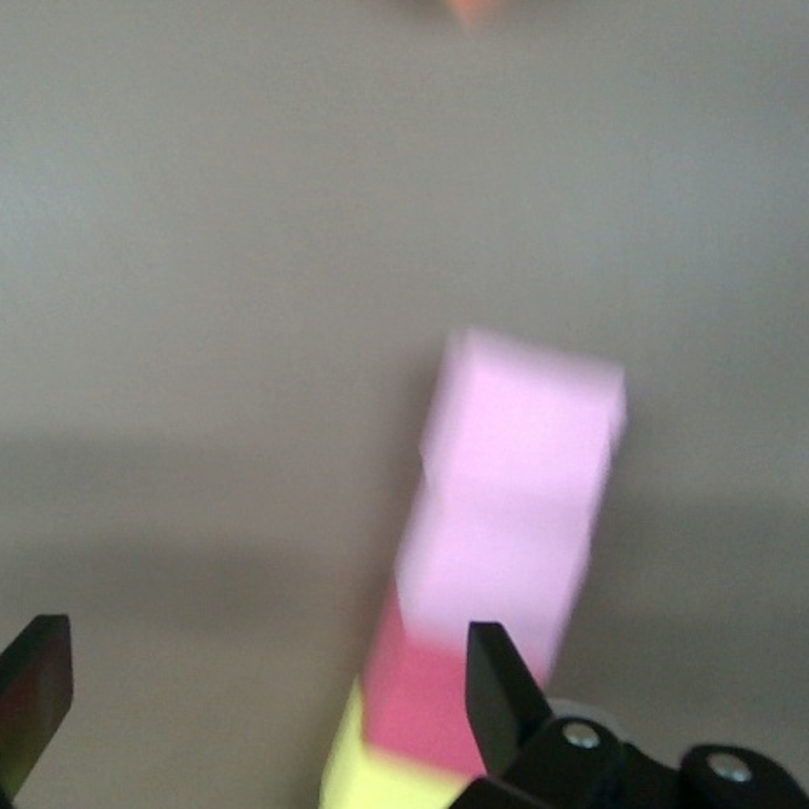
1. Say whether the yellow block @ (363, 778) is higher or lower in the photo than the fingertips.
lower
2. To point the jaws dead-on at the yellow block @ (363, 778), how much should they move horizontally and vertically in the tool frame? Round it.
right: 0.03 metres and down: 0.11 metres
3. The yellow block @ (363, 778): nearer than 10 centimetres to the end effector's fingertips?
no
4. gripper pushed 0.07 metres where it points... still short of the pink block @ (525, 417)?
yes
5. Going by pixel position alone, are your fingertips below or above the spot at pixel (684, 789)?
above
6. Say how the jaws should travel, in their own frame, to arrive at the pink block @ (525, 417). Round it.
right: 0.09 metres, up: 0.05 metres and forward: 0.10 metres
